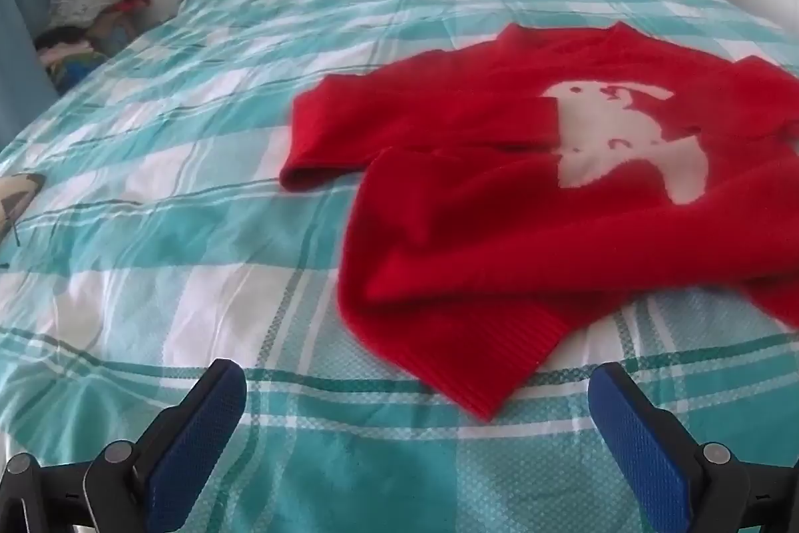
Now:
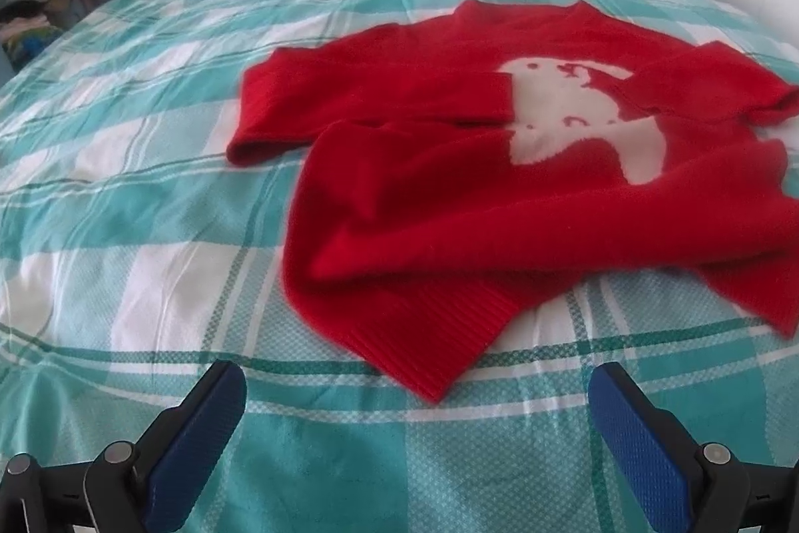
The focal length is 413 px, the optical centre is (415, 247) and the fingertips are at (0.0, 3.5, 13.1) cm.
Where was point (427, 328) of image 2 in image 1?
[480, 348]
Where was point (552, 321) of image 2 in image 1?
[602, 340]
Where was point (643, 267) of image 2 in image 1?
[688, 285]
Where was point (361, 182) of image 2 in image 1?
[413, 207]
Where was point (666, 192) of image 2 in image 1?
[709, 210]
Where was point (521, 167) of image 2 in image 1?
[568, 190]
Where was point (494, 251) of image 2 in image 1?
[545, 272]
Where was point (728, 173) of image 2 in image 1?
[768, 189]
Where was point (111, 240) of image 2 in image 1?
[163, 260]
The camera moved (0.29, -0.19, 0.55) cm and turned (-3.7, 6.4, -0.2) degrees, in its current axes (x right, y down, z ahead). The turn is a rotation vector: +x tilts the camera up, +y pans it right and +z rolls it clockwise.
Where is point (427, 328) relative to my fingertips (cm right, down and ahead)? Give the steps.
Match in image 1: (480, 348)
Lens distortion: small
With the camera's turn undone = (480, 348) rotated by (3.7, -6.4, 0.2) degrees = (432, 319)
Disparity in y = 319 - 328 = -9 px, too small to triangulate
Estimated depth ≈ 17.6 cm
Right of the camera = (x - centre x) · depth / focal length = (427 - 415) · 17.6 / 413 = 0.5 cm
Down from the camera = (y - centre y) · depth / focal length = (328 - 247) · 17.6 / 413 = 3.5 cm
From the fingertips = (right, down, depth) - fingertips = (0.5, 3.5, 17.6) - (0.0, 3.5, 13.1) = (0.5, 0.0, 4.5) cm
Between the fingers? no
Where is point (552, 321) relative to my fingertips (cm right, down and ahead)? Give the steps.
Match in image 1: (602, 340)
Lens distortion: too large to triangulate
Estimated depth ≈ 17.5 cm
Right of the camera ≈ 6.1 cm
Down from the camera ≈ 3.3 cm
From the fingertips = (right, down, depth) - fingertips = (6.1, 3.3, 17.5) - (0.0, 3.5, 13.1) = (6.1, -0.2, 4.4) cm
Between the fingers? no
